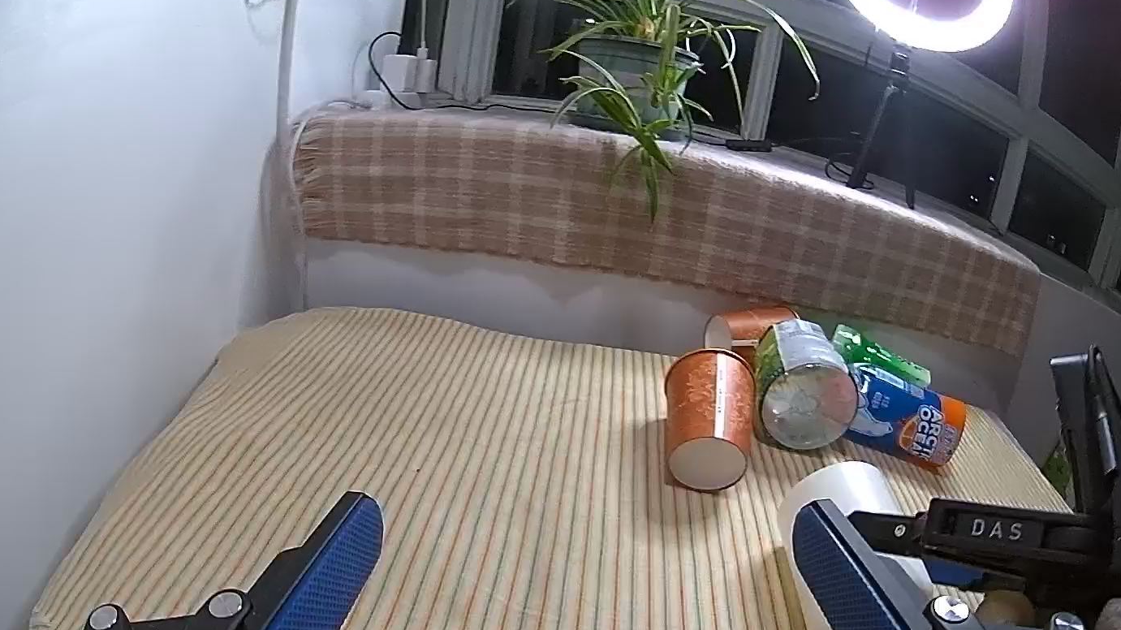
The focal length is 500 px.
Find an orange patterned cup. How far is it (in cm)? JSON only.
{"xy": [709, 386], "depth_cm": 32.3}
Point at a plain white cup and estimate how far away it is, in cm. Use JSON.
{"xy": [854, 485], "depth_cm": 23.5}
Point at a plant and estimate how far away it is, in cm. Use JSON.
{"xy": [637, 8], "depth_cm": 47.9}
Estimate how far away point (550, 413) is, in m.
0.373
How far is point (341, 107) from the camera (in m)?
0.468
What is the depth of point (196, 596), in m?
0.174
